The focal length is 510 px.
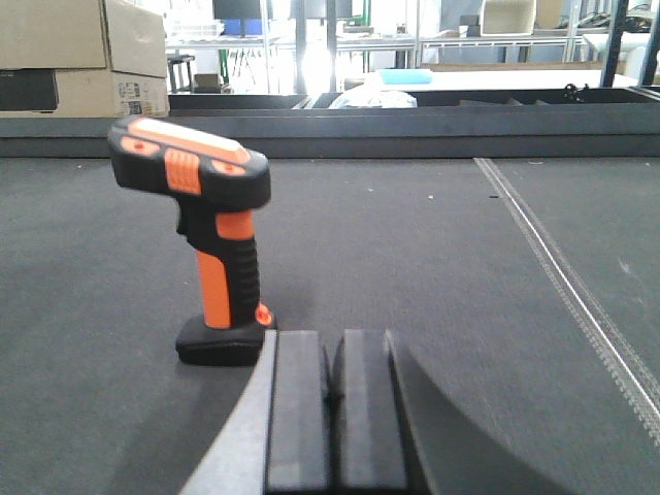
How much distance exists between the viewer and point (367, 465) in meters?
0.08

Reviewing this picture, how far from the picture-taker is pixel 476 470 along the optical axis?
7.2cm

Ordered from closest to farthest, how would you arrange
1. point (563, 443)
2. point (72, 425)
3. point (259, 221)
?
point (563, 443)
point (72, 425)
point (259, 221)

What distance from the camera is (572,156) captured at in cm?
90.0

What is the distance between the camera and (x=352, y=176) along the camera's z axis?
2.762 feet

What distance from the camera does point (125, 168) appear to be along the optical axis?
0.33m

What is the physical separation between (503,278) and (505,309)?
0.198ft

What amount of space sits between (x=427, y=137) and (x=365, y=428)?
2.849 ft

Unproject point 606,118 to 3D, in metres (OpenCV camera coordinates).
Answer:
(0.473, -0.191, 0.867)

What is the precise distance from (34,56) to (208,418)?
889 mm

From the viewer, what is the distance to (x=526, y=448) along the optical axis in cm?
31.5

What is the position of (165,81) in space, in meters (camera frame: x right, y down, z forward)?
(-0.377, -0.351, 1.206)

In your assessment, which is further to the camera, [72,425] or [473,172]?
[473,172]

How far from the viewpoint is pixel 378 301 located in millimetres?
479

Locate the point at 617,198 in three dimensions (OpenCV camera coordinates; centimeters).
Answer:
(40.0, -4.5, 70.8)

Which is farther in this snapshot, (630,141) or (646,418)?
(630,141)

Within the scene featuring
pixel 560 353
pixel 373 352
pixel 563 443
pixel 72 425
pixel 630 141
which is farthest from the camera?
pixel 630 141

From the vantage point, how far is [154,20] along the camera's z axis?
3.702 feet

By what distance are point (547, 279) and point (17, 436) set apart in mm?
463

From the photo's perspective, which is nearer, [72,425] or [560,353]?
[72,425]

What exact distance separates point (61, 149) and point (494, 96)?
149.0 cm

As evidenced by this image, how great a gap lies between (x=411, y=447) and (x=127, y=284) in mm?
502

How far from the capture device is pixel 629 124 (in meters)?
0.87
